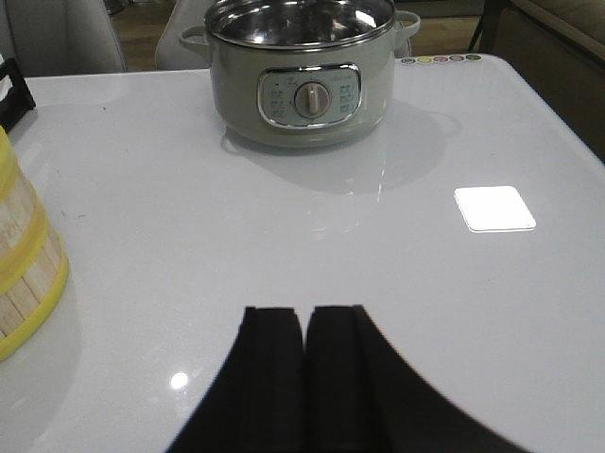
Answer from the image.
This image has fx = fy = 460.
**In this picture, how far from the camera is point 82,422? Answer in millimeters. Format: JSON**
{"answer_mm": 339}

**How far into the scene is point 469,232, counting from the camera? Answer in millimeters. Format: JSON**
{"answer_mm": 471}

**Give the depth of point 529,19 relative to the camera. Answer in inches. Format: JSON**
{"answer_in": 53.8}

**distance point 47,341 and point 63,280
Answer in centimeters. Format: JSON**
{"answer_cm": 6.2}

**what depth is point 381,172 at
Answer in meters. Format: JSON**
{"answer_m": 0.560}

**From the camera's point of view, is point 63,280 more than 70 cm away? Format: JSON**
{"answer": false}

